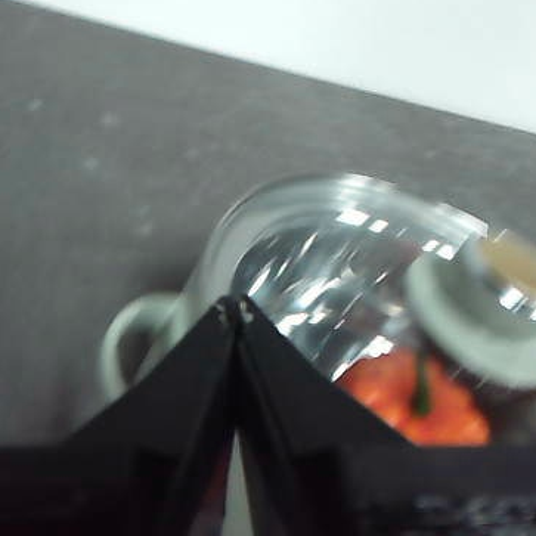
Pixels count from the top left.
The gripper's vertical error to the orange pumpkin located at (415, 400), expressed in its own frame, is 5.0 inches down.
For the fingers to line up with the orange pumpkin located at (415, 400), the hand should shift 3.2 inches right.
In this image, the depth of the knob located at (496, 300) is roughly 10.5 inches.
The gripper's remaining advance to be level with the orange pumpkin located at (415, 400) is 5.4 inches.
In the photo, the knob located at (496, 300) is found to the right of the gripper.
